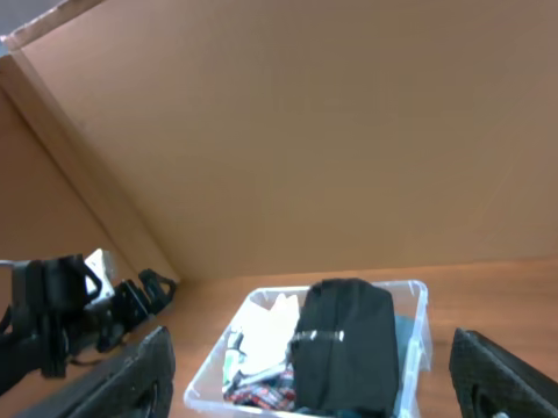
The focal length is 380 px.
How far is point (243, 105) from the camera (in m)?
0.822
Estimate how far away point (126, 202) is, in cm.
116.5
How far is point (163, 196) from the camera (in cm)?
108.5
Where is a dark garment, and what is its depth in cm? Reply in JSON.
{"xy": [345, 370], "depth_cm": 55.9}
